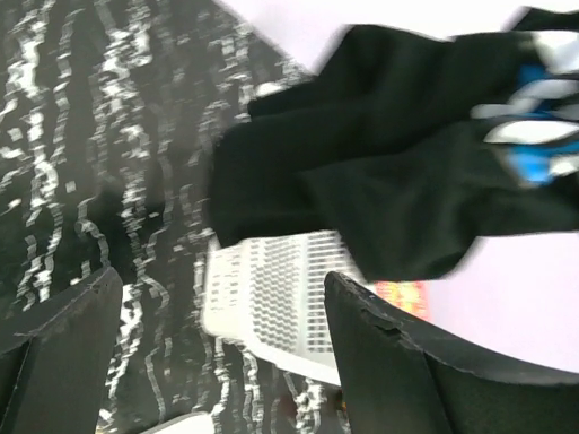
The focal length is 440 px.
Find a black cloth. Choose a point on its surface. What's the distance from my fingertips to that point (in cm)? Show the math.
Where the fingertips would meet: at (225, 282), depth ≈ 14.9 cm
Black cloth: at (370, 153), depth ≈ 30.0 cm
Ahead = object depth - fingertip depth = 30.0 - 14.9 = 15.1 cm
Right of the fingertips ≈ 9.8 cm
Down from the fingertips ≈ -6.9 cm
Total distance = √(ahead² + right² + down²) = √(15.1² + 9.8² + (-6.9)²) = 19.3 cm
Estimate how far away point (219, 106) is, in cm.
65.7
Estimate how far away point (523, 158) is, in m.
0.273
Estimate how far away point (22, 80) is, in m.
0.434
